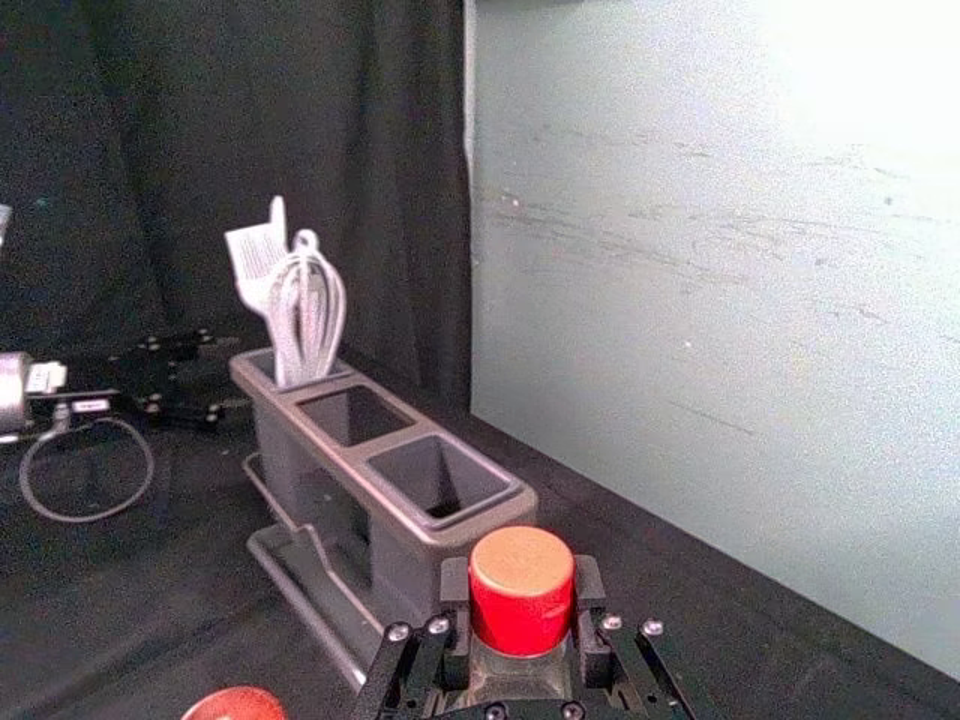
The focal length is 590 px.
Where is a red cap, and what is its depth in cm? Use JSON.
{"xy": [524, 588], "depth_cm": 12.9}
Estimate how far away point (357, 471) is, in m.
0.27
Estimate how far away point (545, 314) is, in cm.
94.9
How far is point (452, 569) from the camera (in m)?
0.14
